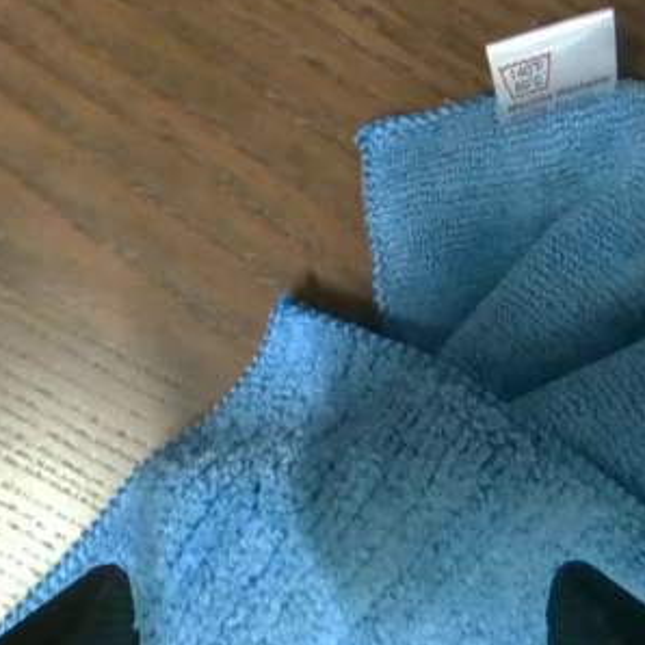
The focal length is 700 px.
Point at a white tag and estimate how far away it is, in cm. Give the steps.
Pixel: (557, 61)
Edge pixels: (496, 84), (616, 47)
Size in pixels = sqrt((616 - 496)^2 + (84 - 47)^2) = 126 px
Actual size ≈ 2.6 cm
Distance from the camera = focal length * actual size / size in pixels = 700 * 2.6 / 126 = 14.4 cm
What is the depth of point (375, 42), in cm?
15.4
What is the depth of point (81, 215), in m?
0.159
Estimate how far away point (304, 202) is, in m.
0.158
